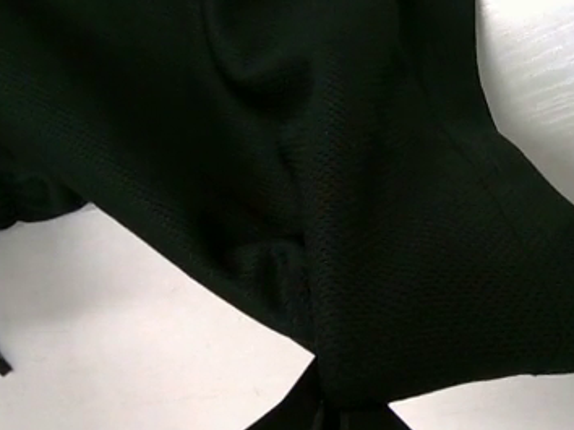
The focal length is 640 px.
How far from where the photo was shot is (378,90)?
7.17 inches

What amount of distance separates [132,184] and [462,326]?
0.376 ft

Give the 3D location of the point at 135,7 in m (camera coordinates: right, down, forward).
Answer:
(-0.050, -0.069, 0.230)

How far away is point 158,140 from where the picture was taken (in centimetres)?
21.6

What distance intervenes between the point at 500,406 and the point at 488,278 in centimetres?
13.8

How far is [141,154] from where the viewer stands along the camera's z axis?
209 millimetres

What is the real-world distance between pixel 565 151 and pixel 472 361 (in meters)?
0.101

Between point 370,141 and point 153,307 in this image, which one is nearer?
point 370,141

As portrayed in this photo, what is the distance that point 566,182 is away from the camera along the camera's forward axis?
0.206 m

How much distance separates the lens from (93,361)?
1.154ft

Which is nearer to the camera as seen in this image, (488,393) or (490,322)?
(490,322)

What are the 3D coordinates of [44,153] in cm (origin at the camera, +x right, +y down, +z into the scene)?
(-7.6, -1.9, 21.6)

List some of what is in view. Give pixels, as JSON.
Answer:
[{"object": "mesh cloth", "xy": [401, 249]}]

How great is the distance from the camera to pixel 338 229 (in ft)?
0.467

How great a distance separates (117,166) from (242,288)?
5.6 cm

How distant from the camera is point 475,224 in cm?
15.1

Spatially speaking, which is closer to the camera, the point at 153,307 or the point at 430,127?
the point at 430,127

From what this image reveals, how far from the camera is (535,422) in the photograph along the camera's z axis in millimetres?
246
